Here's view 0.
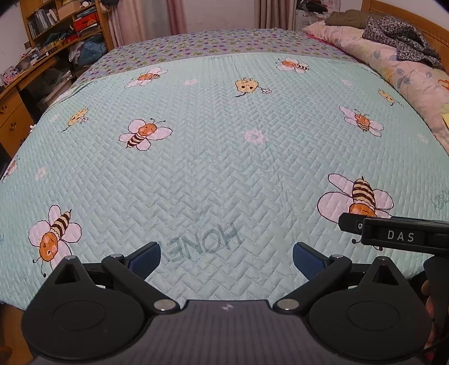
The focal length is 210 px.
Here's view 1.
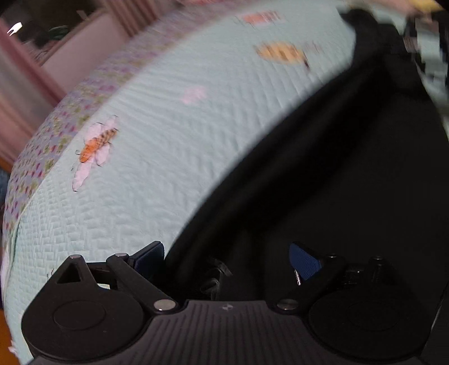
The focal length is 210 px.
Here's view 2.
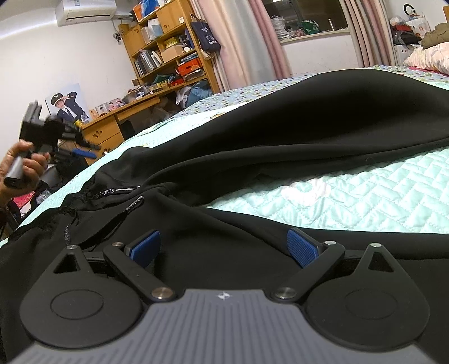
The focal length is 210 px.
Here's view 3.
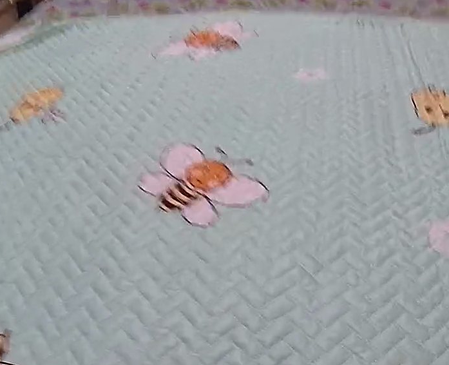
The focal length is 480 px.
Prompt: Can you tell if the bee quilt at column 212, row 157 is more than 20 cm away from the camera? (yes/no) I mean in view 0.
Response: yes

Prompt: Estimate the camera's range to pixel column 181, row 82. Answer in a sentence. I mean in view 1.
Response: The camera is separated from pixel column 181, row 82 by 38.8 cm.

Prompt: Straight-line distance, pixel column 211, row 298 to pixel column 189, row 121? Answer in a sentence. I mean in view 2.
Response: The 3D distance between pixel column 211, row 298 and pixel column 189, row 121 comes to 76.7 cm.

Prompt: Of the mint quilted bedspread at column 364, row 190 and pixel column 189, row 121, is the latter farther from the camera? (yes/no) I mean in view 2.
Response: yes

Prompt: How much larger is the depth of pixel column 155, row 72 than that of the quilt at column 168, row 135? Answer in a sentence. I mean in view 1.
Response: Pixel column 155, row 72 sits deeper in the scene than the quilt at column 168, row 135, by 18.8 cm.

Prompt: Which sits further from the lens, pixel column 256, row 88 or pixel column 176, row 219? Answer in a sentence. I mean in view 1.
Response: Between pixel column 176, row 219 and pixel column 256, row 88, the one lying at greater depth is pixel column 256, row 88.

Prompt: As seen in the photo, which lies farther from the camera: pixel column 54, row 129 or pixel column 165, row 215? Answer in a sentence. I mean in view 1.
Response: Of pixel column 54, row 129 and pixel column 165, row 215, the one with the larger depth is pixel column 54, row 129.

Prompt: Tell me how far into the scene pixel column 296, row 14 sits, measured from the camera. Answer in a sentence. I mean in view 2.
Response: From where the picture was taken, pixel column 296, row 14 is about 186.0 cm away.

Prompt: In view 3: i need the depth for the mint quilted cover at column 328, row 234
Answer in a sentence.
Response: The mint quilted cover at column 328, row 234 sits 43.8 cm from the camera.

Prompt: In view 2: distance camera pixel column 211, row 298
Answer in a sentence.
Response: In camera coordinates, pixel column 211, row 298 has a depth of 5.4 cm.

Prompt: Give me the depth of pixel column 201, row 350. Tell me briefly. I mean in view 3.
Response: The depth of pixel column 201, row 350 is 35.3 cm.

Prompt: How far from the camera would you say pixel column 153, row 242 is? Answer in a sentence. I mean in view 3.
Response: The distance between the lens and pixel column 153, row 242 is 45.0 cm.

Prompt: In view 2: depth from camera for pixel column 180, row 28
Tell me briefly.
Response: Pixel column 180, row 28 sits 178.5 cm from the camera.

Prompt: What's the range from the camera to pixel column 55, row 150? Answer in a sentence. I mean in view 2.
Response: Along the camera's viewing axis, pixel column 55, row 150 is 30.0 cm out.

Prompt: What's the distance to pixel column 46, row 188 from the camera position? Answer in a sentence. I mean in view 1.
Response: Pixel column 46, row 188 has a depth from the camera of 44.8 cm.

